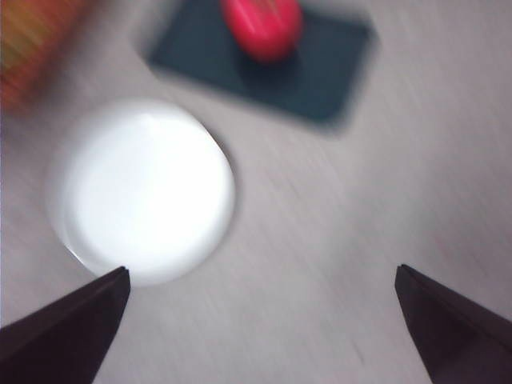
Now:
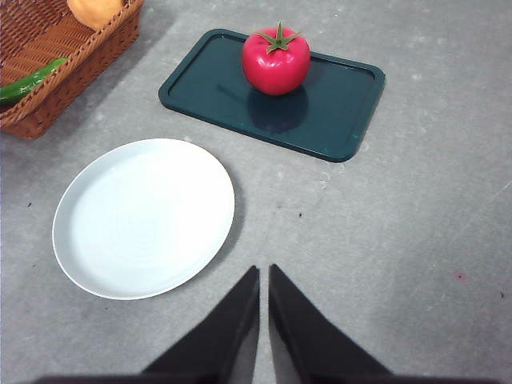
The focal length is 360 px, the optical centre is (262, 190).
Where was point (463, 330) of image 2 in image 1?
hidden
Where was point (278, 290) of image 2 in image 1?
on the gripper
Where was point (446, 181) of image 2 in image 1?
[437, 146]
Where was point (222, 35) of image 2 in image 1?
out of view
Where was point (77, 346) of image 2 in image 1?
hidden
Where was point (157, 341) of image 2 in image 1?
[166, 311]
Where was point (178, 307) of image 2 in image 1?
[183, 279]
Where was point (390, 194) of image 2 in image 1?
[381, 161]
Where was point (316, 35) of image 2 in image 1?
out of view
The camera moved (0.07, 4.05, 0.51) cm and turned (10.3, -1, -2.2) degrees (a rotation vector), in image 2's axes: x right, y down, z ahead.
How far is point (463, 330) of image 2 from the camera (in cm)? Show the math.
In image 1: hidden, so can't triangulate
Estimated depth ≈ 31.3 cm
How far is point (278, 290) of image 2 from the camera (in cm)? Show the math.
In image 1: it moves with the camera, so can't triangulate
Estimated depth ≈ 10.1 cm
